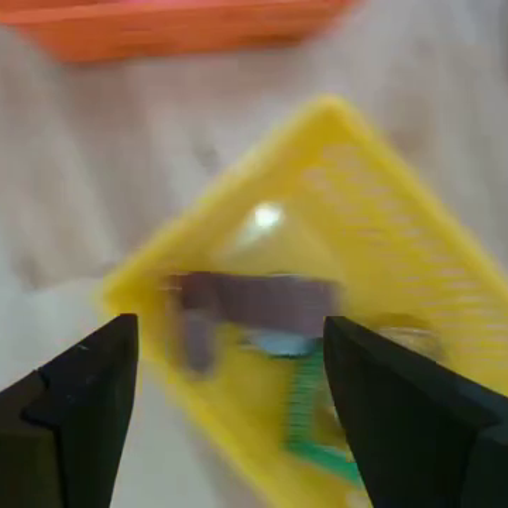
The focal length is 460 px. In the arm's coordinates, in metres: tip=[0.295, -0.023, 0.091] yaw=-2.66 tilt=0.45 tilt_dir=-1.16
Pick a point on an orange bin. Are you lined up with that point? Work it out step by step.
Orange bin: at (89, 30)
Spot straight below the gripper: (214, 323)
Offset right in the image ≈ -0.046 m
Offset up in the image ≈ 0.111 m
Image right, in the arm's axes = (cos(yaw), sin(yaw)) = (cos(-2.66), sin(-2.66)) = (-0.886, -0.463)
Image up, in the arm's axes = (-sin(yaw), cos(yaw)) = (0.463, -0.886)
Move = offset right × image right + offset up × image up = -0.046 × (-0.886, -0.463) + 0.111 × (0.463, -0.886) = (0.092, -0.077) m
New position = tip + move = (0.295, -0.023) + (0.092, -0.077) = (0.387, -0.100) m
Distance to move = √(0.092² + (-0.077)²) = 0.120 m
Lined up (within 0.02 m)? 0.120 ≥ 0.02, so no
